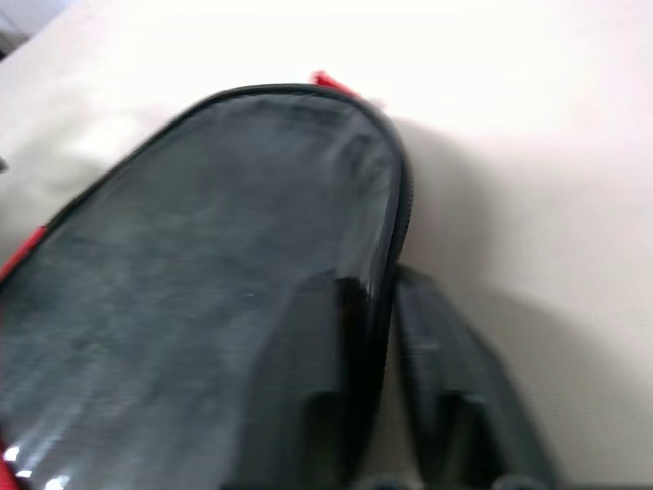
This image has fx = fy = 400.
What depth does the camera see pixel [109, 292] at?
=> 153mm.
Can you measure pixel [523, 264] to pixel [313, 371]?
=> 81mm.
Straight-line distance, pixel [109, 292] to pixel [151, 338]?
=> 37mm.
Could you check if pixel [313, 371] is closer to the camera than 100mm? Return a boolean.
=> True
